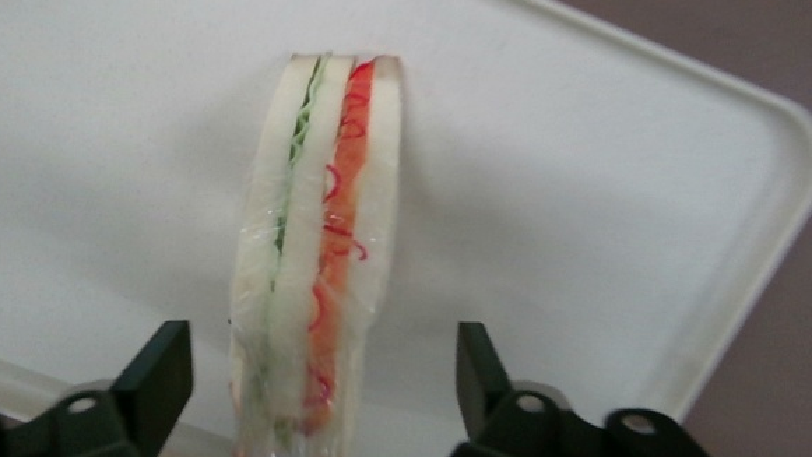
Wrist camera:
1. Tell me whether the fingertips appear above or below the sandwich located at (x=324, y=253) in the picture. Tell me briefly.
The fingertips appear below the sandwich located at (x=324, y=253) in the picture.
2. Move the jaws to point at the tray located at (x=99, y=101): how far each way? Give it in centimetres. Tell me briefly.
Shift it 10.3 cm left and 6.7 cm up.
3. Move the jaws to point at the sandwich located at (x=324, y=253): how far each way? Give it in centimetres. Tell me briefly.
Shift it 0.1 cm left and 2.4 cm up.
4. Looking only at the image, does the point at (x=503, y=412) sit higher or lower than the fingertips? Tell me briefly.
The point at (x=503, y=412) is lower in the image.
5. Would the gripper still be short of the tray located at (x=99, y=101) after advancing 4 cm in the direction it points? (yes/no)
Yes
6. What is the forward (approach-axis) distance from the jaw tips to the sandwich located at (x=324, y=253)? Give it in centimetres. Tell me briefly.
About 0.8 cm along the axis.
